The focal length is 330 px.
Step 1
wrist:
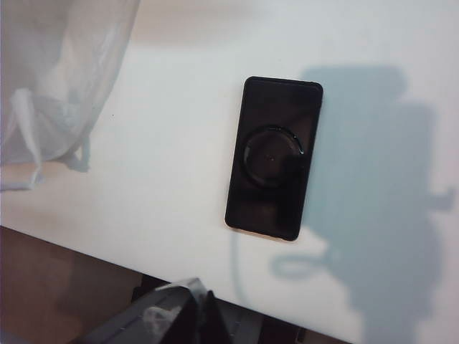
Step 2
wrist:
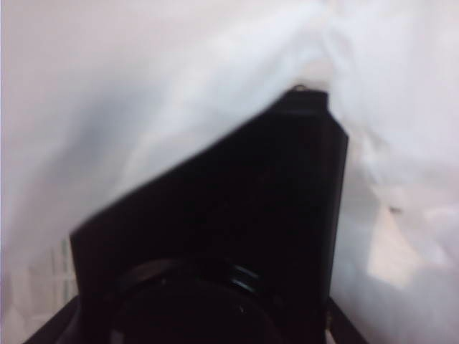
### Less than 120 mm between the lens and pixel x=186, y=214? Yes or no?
yes

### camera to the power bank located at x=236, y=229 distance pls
approx. 85 mm

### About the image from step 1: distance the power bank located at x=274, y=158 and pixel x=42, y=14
approx. 307 mm

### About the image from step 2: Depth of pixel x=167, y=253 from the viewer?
approx. 85 mm

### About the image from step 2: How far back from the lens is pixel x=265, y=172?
approx. 84 mm

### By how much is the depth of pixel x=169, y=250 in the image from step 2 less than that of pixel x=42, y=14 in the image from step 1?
278 mm

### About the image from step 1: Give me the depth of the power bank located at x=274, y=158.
approx. 293 mm

